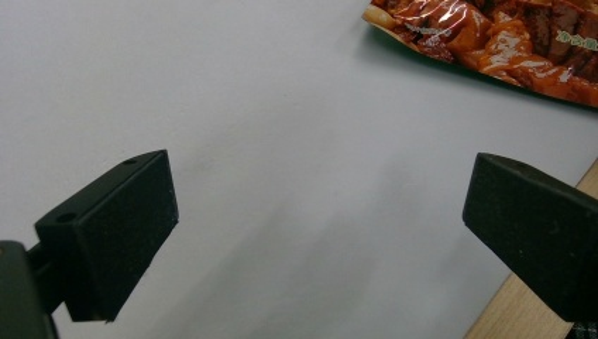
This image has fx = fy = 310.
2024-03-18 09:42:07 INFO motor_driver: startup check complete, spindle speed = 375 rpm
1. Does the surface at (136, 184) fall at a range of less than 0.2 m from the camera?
Yes
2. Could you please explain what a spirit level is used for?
A spirit level is used to check whether a surface is perfectly horizontal or vertical.
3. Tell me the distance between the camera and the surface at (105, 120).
0.164 m
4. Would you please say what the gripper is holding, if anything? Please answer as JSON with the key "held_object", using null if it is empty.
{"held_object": null}
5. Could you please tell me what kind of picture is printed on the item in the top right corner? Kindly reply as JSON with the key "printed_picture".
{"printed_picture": "glossy reddish-brown food"}
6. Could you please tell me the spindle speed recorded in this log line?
The recorded spindle speed is 375 rpm.
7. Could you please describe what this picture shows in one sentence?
Two black gripper fingers are spread apart over a pale grey-white surface, with a shiny food packet at the top right and a light wooden edge at the lower right.
